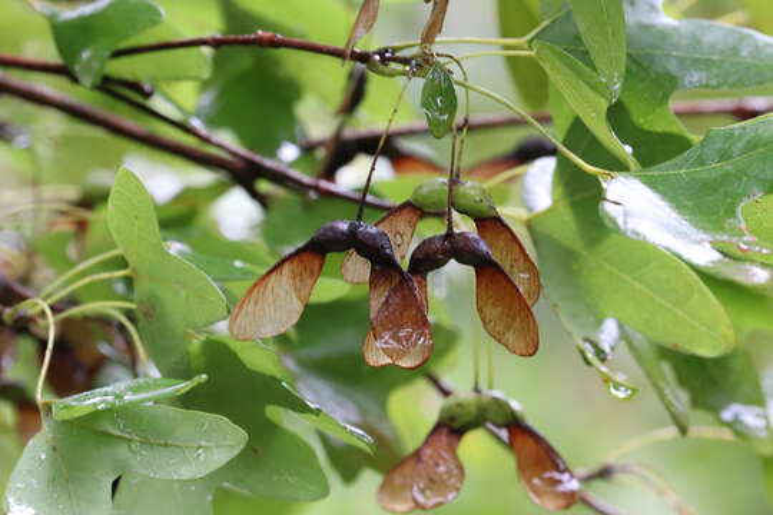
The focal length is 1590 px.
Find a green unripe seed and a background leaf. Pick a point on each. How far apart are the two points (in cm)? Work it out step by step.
Green unripe seed: pixel (474, 200), depth ~ 24.5 cm
Background leaf: pixel (161, 279), depth ~ 26.3 cm
Difference across the image ~ 5.2 cm
Depth difference = 26.3 - 24.5 = 1.8 cm
Straight-line distance = sqrt(difference across the image**2 + depth difference**2) = sqrt(5.2**2 + 1.8**2) = 5.5 cm
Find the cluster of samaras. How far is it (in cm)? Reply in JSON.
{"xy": [402, 285], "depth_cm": 23.3}
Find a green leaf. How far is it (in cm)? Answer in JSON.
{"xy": [614, 265], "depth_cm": 27.7}
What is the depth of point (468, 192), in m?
0.246
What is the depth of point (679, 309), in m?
0.267
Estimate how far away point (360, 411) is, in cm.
33.5
